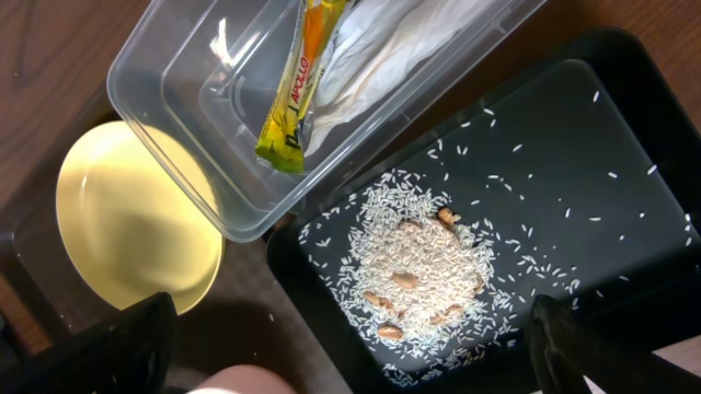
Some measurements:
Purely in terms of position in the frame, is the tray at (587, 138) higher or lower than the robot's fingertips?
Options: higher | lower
higher
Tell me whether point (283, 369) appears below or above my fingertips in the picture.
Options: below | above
below
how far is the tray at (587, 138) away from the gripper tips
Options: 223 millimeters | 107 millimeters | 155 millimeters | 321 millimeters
223 millimeters
